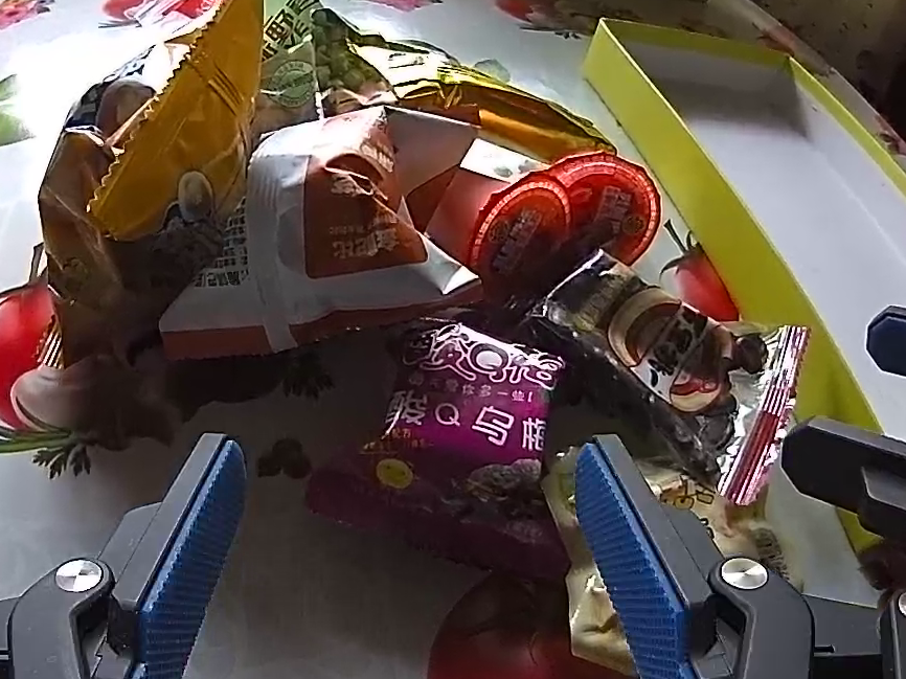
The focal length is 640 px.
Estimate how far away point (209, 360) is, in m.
0.185
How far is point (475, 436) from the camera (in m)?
0.143
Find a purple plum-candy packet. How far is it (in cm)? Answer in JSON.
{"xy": [451, 475], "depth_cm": 14.1}
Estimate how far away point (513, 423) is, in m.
0.146
